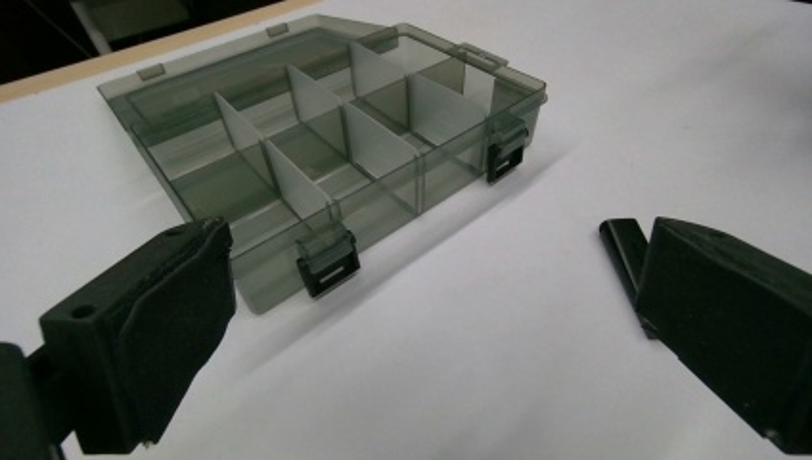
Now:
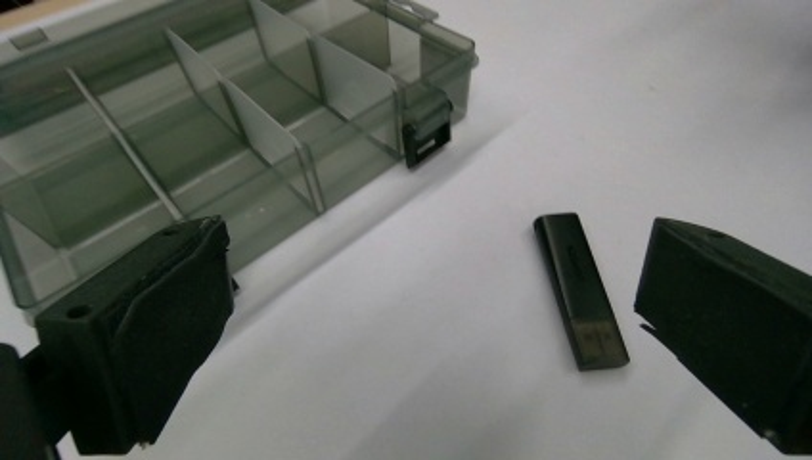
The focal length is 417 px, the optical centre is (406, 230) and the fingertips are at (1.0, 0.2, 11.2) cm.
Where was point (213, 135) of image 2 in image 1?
[316, 152]
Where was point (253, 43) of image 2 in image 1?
[348, 81]
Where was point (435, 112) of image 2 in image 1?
[516, 136]
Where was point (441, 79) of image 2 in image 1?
[518, 112]
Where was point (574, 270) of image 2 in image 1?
[639, 262]
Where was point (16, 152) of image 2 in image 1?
[158, 157]
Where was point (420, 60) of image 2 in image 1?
[492, 98]
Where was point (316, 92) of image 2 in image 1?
[404, 121]
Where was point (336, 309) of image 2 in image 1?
[440, 288]
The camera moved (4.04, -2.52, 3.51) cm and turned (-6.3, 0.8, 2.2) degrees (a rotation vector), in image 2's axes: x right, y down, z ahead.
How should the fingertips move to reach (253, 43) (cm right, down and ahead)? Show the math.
Match in image 1: (348, 81)
Lens distortion: small
Corrected for the turn = (348, 81) rotated by (6.3, -0.8, -2.2) degrees = (332, 29)
Shift in x = 332 - 253 = 79 px
Pixels from centre = 332 - 406 = -74 px
Depth = (focal length × move right - pixels from centre × move ahead) / shift = (417 × 4.04 - (-74) × 3.51) / 79 = (1684.68 - (-259.74)) / 79 = 1944.42 / 79 = 24.6 cm
Right of the camera = (x - centre x) × depth / focal length = (253 - 406) × 24.6 / 417 = -9.0 cm
Down from the camera = (y - centre y) × depth / focal length = (43 - 230) × 24.6 / 417 = -11.0 cm
Offset = (right, down, depth) - fingertips = (-9.0, -11.0, 24.6) - (1.0, 0.2, 11.2) = (-10.0, -11.2, 13.4) cm
Between the fingers? no
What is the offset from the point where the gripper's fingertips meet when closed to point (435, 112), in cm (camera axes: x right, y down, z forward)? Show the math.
Match in image 1: (516, 136)
Lens distortion: small
Corrected for the turn = (516, 136) rotated by (6.3, -0.8, -2.2) degrees = (509, 83)
Shift in x = 509 - 435 = 74 px
Pixels from centre = 509 - 406 = 103 px
Depth = (focal length × move right - pixels from centre × move ahead) / shift = (417 × 4.04 - 103 × 3.51) / 74 = (1684.68 - 361.53) / 74 = 1323.15 / 74 = 17.9 cm
Right of the camera = (x - centre x) × depth / focal length = (435 - 406) × 17.9 / 417 = 1.2 cm
Down from the camera = (y - centre y) × depth / focal length = (112 - 230) × 17.9 / 417 = -5.1 cm
Offset = (right, down, depth) - fingertips = (1.2, -5.1, 17.9) - (1.0, 0.2, 11.2) = (0.2, -5.3, 6.7) cm
Between the fingers? no
